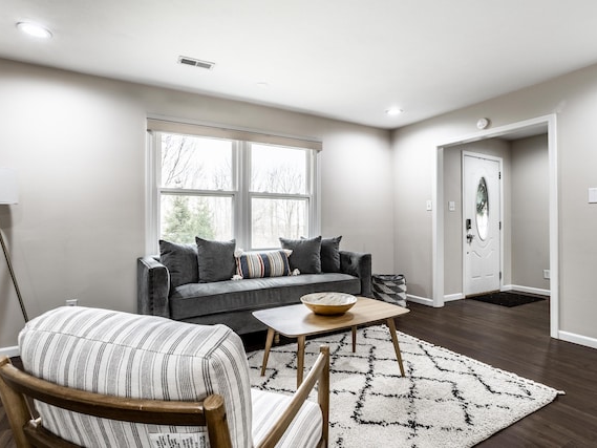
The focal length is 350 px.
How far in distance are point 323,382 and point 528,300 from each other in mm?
4717

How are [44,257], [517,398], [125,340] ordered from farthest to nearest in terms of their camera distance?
[44,257] → [517,398] → [125,340]

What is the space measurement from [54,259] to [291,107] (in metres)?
2.89

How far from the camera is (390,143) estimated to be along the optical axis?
16.8ft

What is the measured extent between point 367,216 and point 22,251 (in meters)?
3.84

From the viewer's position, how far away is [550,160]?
3.30 meters

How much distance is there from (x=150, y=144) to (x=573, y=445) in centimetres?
385

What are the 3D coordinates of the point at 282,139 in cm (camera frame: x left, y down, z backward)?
(19, -103, -418)

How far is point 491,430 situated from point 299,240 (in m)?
2.56

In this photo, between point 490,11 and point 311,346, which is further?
point 311,346

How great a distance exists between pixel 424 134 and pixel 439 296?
2.13 meters

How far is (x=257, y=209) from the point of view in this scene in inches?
162

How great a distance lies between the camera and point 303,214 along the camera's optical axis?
14.6ft

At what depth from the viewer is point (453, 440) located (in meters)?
1.71

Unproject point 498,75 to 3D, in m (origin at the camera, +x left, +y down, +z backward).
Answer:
(-1.86, -1.38, -3.21)

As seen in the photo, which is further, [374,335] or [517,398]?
[374,335]

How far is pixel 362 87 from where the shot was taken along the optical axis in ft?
11.6

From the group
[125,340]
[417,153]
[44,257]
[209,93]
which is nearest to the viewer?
[125,340]

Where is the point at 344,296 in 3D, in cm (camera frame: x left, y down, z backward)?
(-34, 54, -257)

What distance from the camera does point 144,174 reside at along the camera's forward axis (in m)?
3.43

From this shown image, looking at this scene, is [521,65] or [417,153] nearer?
[521,65]

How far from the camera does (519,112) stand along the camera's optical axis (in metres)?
3.54

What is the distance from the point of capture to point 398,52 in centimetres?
280
